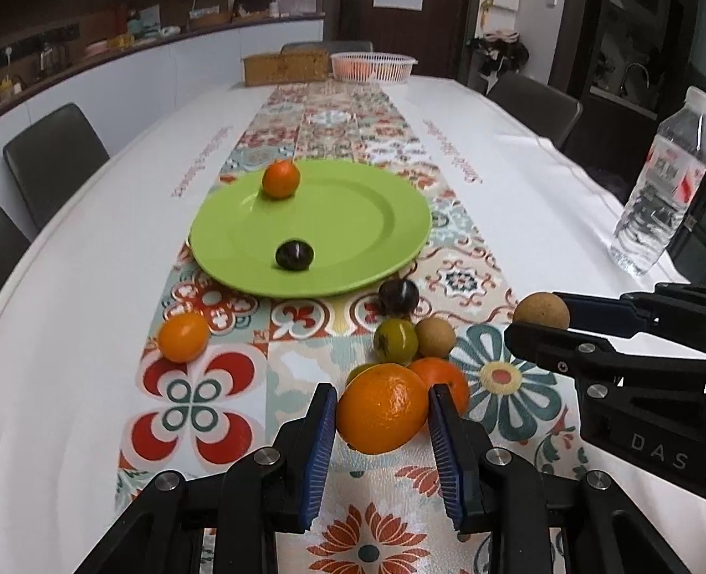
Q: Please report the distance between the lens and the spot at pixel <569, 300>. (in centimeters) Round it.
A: About 15cm
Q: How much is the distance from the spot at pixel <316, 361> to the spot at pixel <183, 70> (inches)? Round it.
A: About 83in
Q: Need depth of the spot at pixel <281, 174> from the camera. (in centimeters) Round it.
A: About 33cm
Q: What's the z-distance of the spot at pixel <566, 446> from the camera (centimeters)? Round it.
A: About 17cm
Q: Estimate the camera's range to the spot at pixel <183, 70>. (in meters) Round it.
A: About 1.52m
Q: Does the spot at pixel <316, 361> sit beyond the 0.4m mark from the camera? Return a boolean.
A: False
